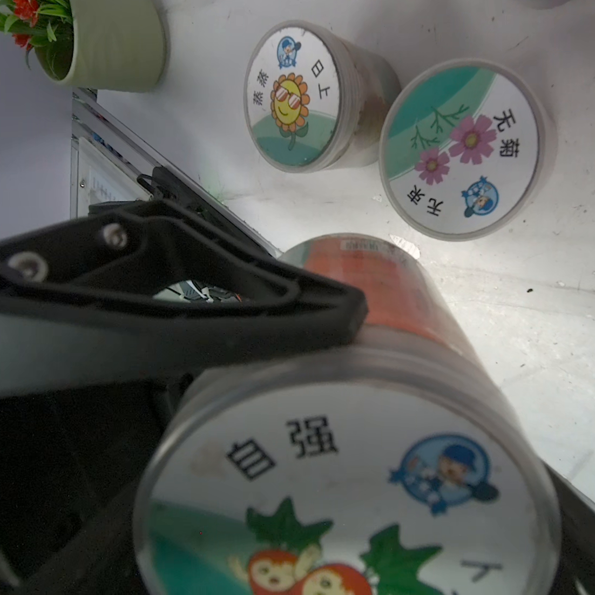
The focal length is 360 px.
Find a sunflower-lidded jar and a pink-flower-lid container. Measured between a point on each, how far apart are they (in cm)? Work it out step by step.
Sunflower-lidded jar: at (323, 89), depth ~ 21.5 cm
Pink-flower-lid container: at (467, 143), depth ~ 17.9 cm
Difference across the image ~ 8.3 cm
Depth difference = 21.5 - 17.9 = 3.6 cm
Straight-line distance = sqrt(difference across the image**2 + depth difference**2) = sqrt(8.3**2 + 3.6**2) = 9.0 cm
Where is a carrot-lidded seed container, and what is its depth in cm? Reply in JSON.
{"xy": [344, 470], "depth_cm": 6.0}
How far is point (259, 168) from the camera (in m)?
0.370
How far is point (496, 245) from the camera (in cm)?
26.5
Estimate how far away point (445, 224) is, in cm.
19.3
